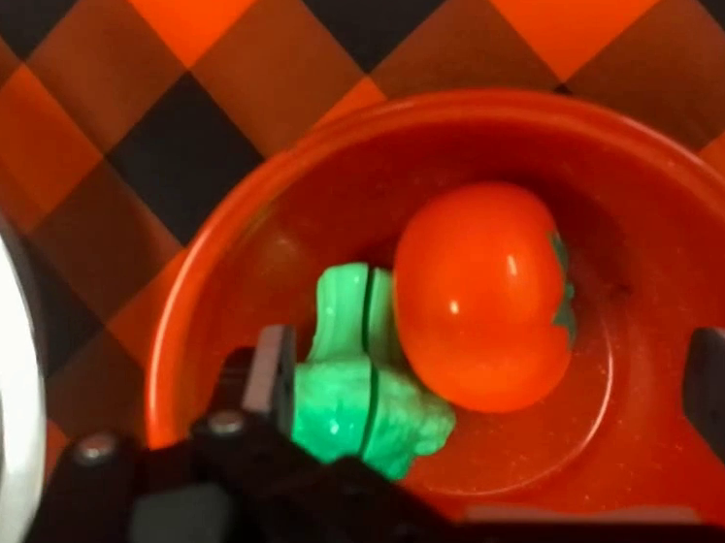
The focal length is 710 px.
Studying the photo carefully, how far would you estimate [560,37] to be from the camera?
20.2 cm

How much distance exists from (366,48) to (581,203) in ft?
0.252

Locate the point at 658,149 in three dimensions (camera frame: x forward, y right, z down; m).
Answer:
(0.163, 0.067, -0.028)

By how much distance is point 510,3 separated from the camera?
0.664ft

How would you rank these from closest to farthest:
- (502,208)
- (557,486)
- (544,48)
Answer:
(502,208) → (544,48) → (557,486)

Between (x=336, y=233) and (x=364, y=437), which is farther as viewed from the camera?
(x=336, y=233)

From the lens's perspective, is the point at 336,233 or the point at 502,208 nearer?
the point at 502,208

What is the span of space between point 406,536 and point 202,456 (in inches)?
1.55

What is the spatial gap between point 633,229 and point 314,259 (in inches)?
3.50

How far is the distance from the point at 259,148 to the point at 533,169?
0.084m

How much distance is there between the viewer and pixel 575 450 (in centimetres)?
22.3

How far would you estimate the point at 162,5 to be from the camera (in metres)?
0.217

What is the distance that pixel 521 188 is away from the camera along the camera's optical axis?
183 mm

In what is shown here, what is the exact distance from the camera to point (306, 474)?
9.8 cm

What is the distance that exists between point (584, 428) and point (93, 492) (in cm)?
16.4

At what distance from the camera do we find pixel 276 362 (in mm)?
138

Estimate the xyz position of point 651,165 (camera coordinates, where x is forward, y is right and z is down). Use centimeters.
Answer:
(16.5, 6.7, -2.5)

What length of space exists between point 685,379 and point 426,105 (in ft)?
0.282

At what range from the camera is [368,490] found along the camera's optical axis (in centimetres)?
9.3

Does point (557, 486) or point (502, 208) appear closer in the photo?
point (502, 208)

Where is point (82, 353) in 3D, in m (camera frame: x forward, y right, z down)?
(0.244, -0.097, 0.028)

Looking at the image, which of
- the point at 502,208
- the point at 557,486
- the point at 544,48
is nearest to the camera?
the point at 502,208

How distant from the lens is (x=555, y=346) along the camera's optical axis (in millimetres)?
176
